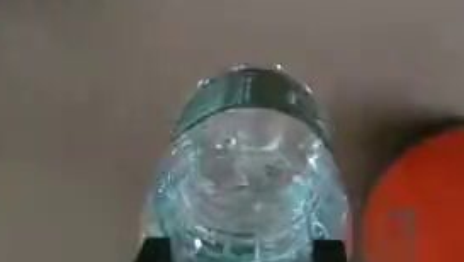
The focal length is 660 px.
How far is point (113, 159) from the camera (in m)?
0.545
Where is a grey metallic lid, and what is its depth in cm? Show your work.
Pixel: (247, 87)
Endpoints: (189, 100), (318, 107)
Span in the image = √((318 − 189)² + (107 − 100)²) = 129 px
Actual span ≈ 4.1 cm
Distance = focal length × actual span / span in the image = 660 × 4.1 / 129 = 21.0 cm
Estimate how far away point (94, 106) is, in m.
0.531
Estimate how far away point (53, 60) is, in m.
0.516
